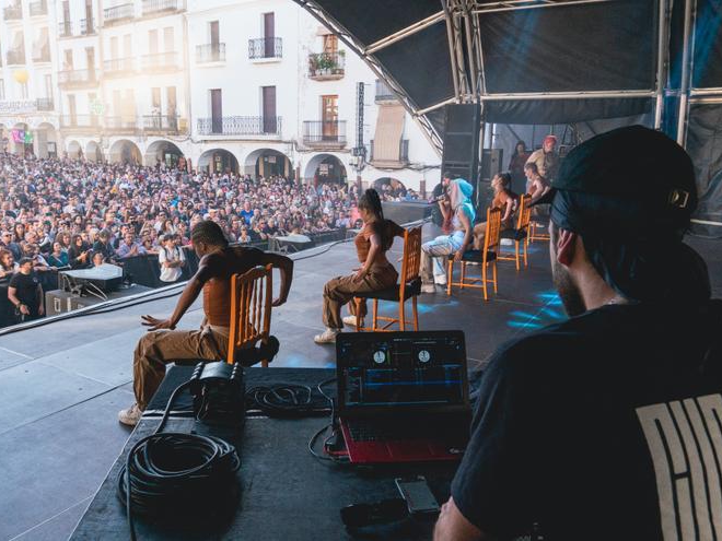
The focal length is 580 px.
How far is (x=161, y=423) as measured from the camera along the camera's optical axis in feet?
5.36

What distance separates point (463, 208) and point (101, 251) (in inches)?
233

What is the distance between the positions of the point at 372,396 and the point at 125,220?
11702mm

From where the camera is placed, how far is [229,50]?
2466 cm

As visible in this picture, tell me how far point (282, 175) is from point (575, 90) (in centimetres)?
1806

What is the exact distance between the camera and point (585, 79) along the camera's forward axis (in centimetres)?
849

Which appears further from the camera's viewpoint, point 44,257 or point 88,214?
point 88,214

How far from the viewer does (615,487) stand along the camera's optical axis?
0.80m

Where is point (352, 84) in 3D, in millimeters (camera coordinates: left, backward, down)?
(333, -21531, -6918)

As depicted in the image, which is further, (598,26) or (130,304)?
(598,26)

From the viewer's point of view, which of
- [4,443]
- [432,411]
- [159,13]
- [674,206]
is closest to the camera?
[674,206]

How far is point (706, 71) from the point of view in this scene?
8.16 m

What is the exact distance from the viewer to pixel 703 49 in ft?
25.3

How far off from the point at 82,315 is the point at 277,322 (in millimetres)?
2128

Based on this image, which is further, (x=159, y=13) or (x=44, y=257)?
(x=159, y=13)

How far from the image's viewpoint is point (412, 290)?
4.55 metres

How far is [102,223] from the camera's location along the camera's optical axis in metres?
11.2

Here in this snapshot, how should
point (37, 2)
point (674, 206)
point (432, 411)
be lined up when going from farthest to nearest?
point (37, 2) → point (432, 411) → point (674, 206)

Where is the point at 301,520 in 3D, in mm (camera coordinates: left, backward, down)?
(136, -1302, 568)

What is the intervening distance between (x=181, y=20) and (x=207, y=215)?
1654 cm

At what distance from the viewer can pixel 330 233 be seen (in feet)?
43.0

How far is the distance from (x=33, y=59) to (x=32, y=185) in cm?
2065

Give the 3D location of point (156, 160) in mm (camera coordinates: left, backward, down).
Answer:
(10614, -29255, -5745)
